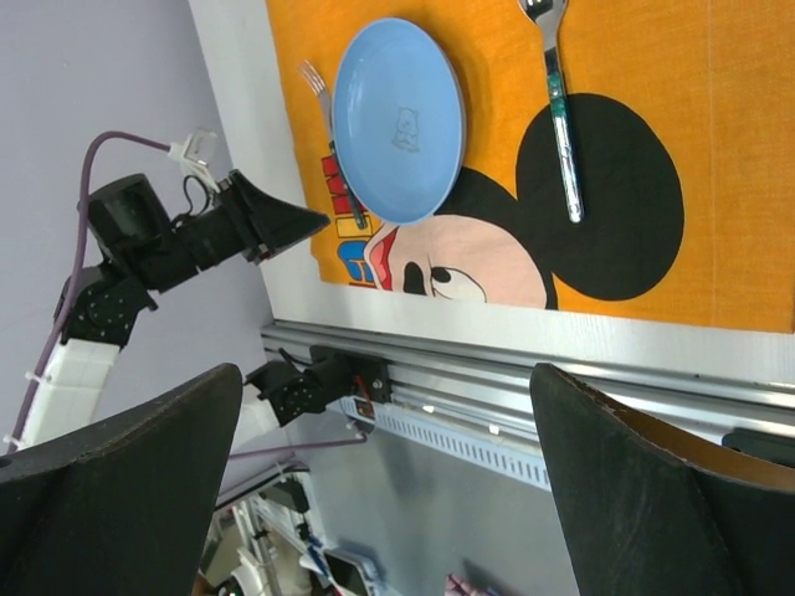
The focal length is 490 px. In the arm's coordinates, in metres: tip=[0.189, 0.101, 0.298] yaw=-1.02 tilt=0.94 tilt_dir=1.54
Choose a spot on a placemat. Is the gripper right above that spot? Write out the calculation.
Placemat: pixel (683, 86)
Going straight down, the gripper lands at: (708, 220)
Error right in the picture ≈ -0.034 m
Error up in the picture ≈ 0.083 m
Picture right, in the arm's axes = (cos(yaw), sin(yaw)) = (cos(-1.02), sin(-1.02)) = (0.523, -0.852)
Picture up, in the arm's axes = (-sin(yaw), cos(yaw)) = (0.852, 0.523)
Move = error right × picture right + error up × picture up = -0.034 × (0.523, -0.852) + 0.083 × (0.852, 0.523) = (0.053, 0.072) m
Goal = tip + move = (0.189, 0.101) + (0.053, 0.072) = (0.242, 0.173) m
Distance to move = √(0.053² + 0.072²) = 0.089 m
Lined up (within 0.02 m)? 0.089 ≥ 0.02, so no
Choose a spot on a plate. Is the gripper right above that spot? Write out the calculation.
Plate: pixel (399, 117)
Going straight down, the gripper lands at: (708, 220)
Error right in the picture ≈ -0.308 m
Error up in the picture ≈ 0.049 m
Picture right, in the arm's axes = (cos(yaw), sin(yaw)) = (cos(-1.02), sin(-1.02)) = (0.523, -0.852)
Picture up, in the arm's axes = (-sin(yaw), cos(yaw)) = (0.852, 0.523)
Move = error right × picture right + error up × picture up = -0.308 × (0.523, -0.852) + 0.049 × (0.852, 0.523) = (-0.119, 0.288) m
Goal = tip + move = (0.189, 0.101) + (-0.119, 0.288) = (0.070, 0.389) m
Distance to move = √((-0.119)² + 0.288²) = 0.312 m
Lined up (within 0.02 m)? 0.312 ≥ 0.02, so no
